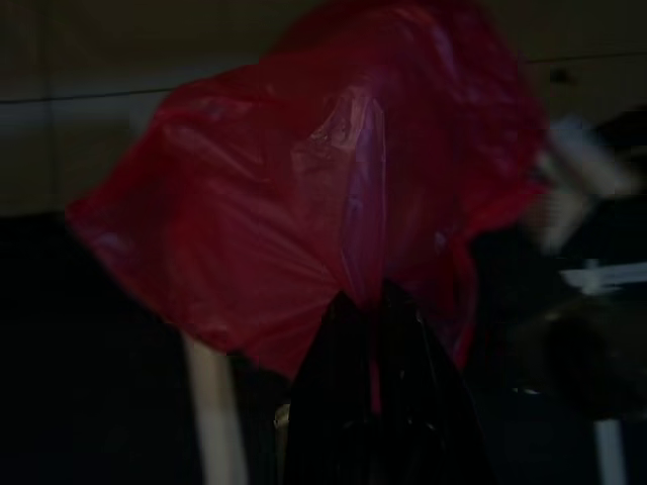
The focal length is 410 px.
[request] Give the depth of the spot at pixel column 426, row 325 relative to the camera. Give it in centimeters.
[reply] 8.4 centimeters.
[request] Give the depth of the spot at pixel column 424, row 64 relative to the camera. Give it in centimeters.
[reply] 13.0 centimeters.
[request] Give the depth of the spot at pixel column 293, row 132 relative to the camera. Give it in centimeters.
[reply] 11.1 centimeters.
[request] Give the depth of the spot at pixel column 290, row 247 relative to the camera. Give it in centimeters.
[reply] 12.0 centimeters.
